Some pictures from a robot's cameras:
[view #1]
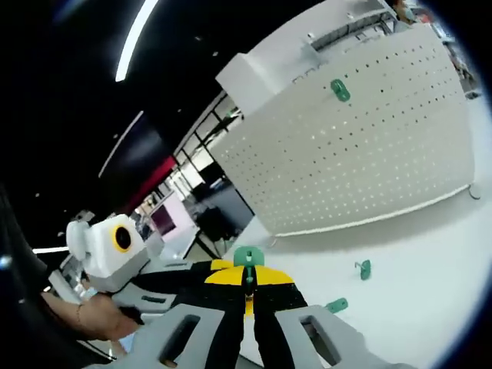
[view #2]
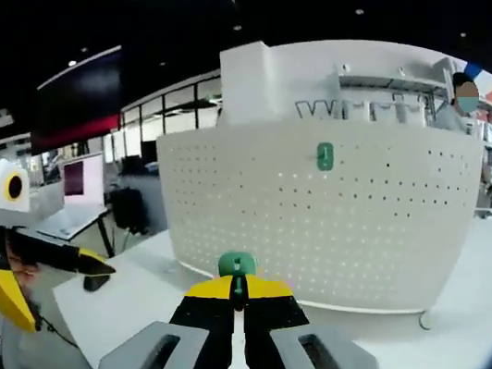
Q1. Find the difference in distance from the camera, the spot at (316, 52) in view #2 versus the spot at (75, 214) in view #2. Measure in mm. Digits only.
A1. 1632

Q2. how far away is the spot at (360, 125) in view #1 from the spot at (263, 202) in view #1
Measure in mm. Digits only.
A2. 349

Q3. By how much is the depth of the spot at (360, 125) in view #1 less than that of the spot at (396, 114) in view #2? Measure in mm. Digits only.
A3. 1286

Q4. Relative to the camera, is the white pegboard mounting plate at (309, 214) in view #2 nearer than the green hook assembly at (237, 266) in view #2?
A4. No

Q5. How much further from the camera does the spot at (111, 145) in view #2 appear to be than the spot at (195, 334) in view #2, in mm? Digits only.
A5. 4762

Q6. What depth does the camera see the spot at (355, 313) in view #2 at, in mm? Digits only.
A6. 305

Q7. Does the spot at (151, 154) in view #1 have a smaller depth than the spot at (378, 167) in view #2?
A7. No

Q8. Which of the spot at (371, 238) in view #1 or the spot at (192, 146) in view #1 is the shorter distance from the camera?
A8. spot at (371, 238) in view #1

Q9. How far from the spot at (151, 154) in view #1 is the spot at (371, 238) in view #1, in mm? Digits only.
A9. 858

